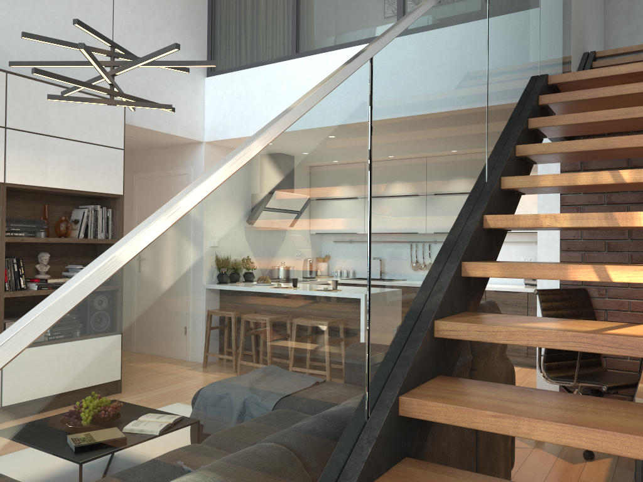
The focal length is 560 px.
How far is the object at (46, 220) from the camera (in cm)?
440.9
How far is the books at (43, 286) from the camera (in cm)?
435.9
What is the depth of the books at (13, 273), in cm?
414.5
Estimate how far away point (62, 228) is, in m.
4.393
